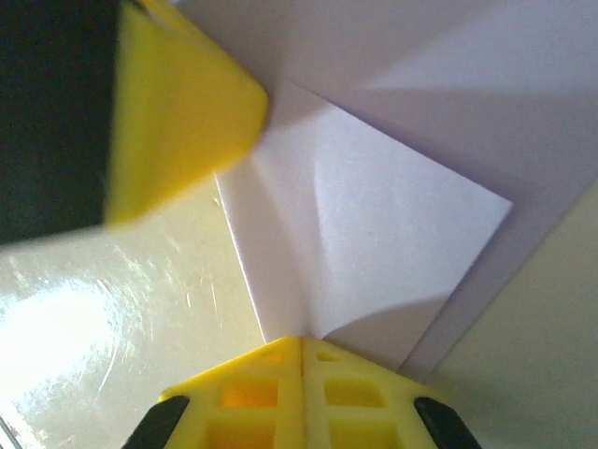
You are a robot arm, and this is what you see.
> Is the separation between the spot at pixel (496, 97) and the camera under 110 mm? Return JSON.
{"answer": true}
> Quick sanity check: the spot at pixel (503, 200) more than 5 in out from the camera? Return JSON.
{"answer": false}
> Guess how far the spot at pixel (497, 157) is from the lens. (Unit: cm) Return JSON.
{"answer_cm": 6.4}
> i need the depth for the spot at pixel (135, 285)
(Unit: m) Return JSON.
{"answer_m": 0.128}
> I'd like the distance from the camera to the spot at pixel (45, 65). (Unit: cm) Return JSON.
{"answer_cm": 4.7}
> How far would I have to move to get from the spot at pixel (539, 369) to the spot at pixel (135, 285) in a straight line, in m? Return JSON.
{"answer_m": 0.118}
